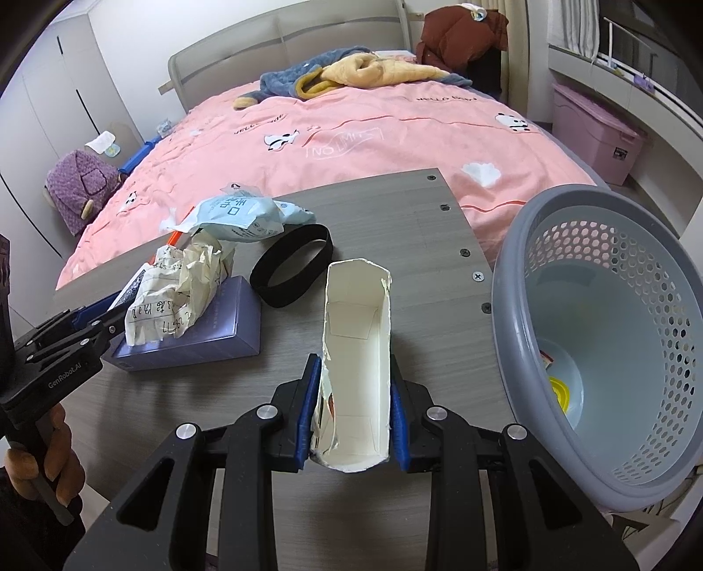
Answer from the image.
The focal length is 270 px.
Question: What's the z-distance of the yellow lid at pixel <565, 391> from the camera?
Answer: Roughly 28.4 cm.

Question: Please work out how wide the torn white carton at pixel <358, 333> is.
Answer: That'd be about 2.5 cm.

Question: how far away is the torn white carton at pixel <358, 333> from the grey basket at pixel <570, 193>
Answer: I'd say 21.7 cm.

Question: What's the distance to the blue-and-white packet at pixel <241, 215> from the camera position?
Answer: Approximately 14.2 cm.

